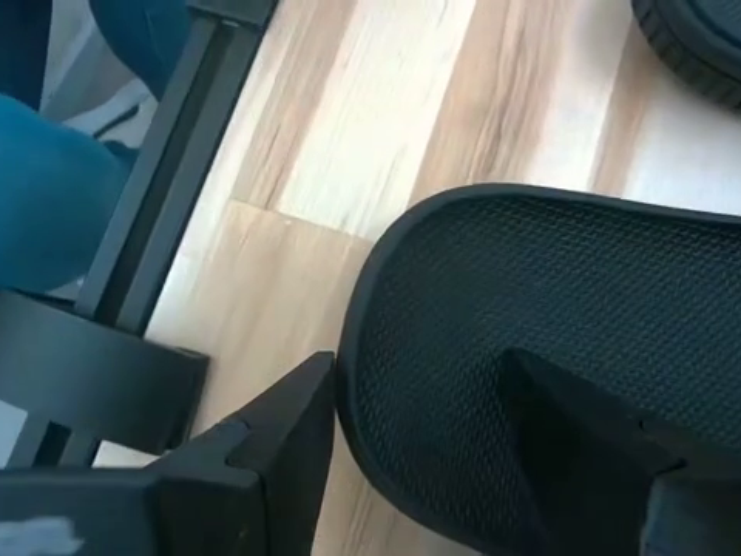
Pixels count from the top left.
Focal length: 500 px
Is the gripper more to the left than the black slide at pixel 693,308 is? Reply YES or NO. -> YES
